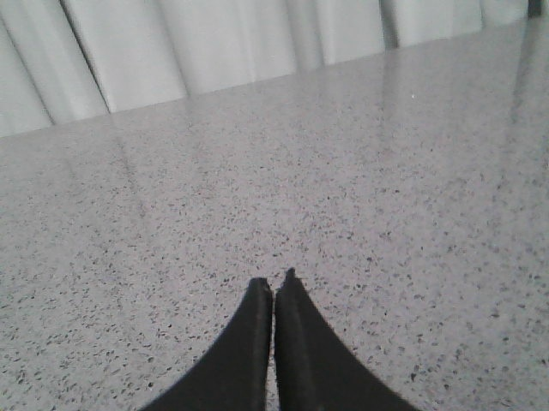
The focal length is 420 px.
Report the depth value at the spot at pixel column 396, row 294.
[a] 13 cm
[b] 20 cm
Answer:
b
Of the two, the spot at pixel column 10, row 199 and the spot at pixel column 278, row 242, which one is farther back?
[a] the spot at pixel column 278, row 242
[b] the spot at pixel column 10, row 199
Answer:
b
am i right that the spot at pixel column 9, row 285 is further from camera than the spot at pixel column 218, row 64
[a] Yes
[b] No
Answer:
b
